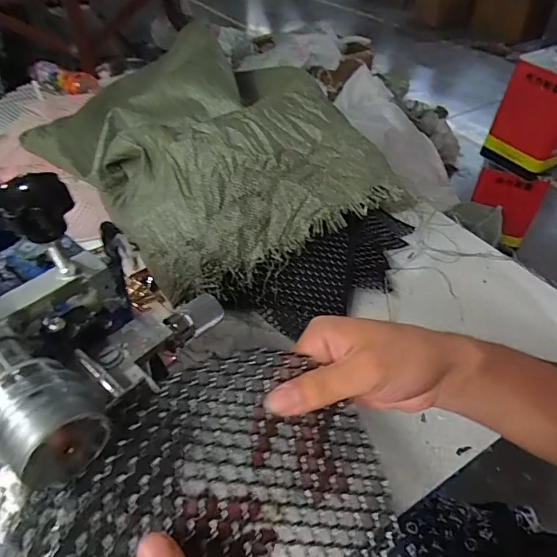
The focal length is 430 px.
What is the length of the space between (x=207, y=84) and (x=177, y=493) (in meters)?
0.632

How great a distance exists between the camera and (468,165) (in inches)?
89.58

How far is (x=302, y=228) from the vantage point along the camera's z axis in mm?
533

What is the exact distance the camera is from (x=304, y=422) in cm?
25.1

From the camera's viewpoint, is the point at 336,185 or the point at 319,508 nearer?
the point at 319,508

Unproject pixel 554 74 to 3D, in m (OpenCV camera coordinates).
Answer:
(0.876, -0.647, 1.359)

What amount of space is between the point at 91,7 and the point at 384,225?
1.910 meters

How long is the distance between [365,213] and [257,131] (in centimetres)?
17.4

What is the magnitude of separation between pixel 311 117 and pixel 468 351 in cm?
41.0

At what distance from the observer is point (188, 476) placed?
0.213 meters

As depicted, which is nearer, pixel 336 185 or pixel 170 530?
pixel 170 530

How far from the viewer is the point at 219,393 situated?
0.792ft

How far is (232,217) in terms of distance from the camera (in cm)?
52.9

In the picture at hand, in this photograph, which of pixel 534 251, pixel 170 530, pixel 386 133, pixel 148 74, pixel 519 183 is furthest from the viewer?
pixel 534 251

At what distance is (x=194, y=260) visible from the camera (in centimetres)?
52.3

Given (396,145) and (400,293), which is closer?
(400,293)

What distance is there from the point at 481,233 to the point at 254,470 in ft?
4.474

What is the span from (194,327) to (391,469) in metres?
0.255

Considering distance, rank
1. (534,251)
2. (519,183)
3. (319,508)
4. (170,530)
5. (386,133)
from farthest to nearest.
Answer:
(534,251), (519,183), (386,133), (319,508), (170,530)

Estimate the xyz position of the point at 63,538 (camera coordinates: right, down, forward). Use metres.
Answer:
(-0.092, 0.111, 0.183)

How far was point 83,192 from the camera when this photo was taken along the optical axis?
0.742 m

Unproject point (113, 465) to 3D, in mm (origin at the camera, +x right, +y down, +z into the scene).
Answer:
(-80, 90, 208)

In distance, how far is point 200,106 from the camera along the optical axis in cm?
68.2
